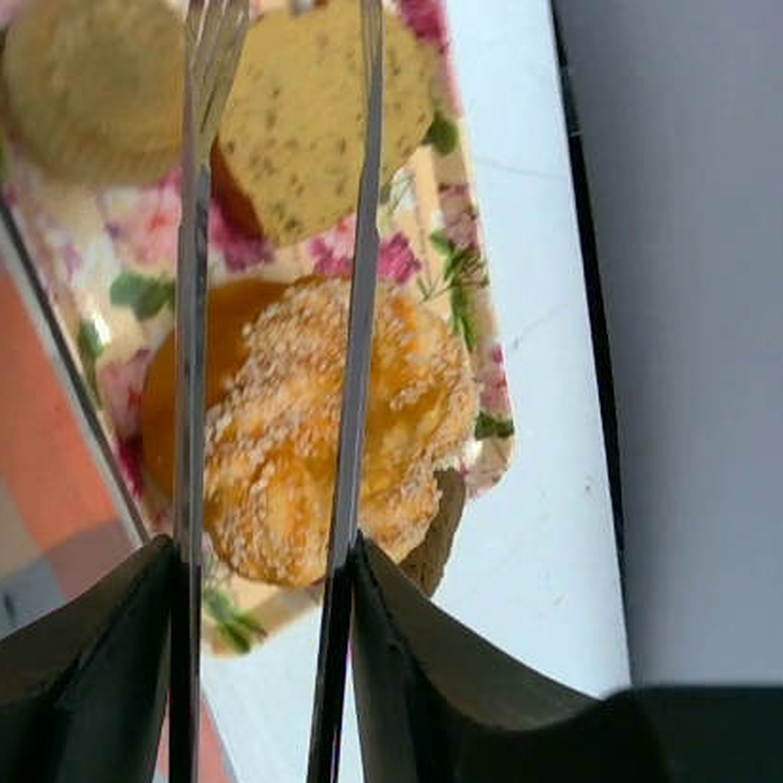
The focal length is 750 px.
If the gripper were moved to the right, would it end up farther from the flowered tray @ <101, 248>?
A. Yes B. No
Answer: A. Yes
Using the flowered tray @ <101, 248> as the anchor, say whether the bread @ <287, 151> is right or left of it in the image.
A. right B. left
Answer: A. right
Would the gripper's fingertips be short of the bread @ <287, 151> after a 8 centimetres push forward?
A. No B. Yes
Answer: B. Yes
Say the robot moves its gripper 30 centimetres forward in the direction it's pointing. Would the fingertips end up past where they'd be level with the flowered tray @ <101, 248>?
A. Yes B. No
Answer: A. Yes
